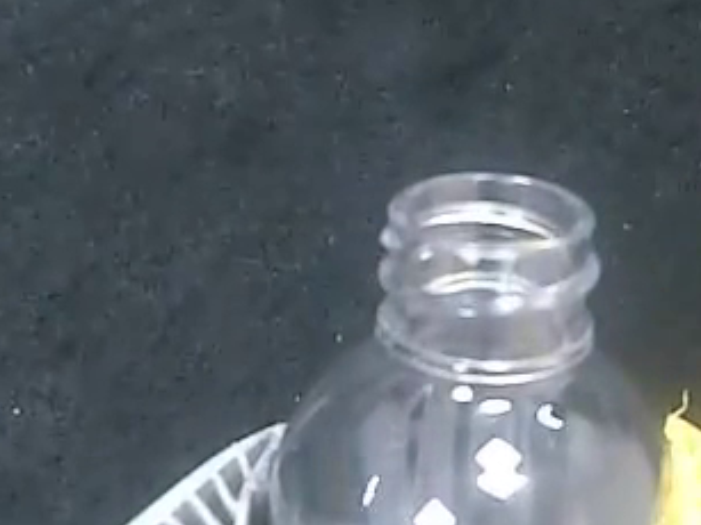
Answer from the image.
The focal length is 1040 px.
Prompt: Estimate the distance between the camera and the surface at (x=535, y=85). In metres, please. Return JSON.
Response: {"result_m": 0.196}

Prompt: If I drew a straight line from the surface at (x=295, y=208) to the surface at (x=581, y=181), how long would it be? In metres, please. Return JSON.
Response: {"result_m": 0.054}

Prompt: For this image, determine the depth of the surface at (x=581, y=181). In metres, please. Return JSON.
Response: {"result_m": 0.194}

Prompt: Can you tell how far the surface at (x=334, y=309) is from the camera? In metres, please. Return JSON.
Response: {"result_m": 0.189}

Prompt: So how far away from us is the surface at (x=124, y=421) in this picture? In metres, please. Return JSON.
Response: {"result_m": 0.185}

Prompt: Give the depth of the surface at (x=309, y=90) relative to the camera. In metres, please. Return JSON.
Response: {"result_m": 0.194}

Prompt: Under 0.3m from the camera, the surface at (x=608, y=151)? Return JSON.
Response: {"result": true}

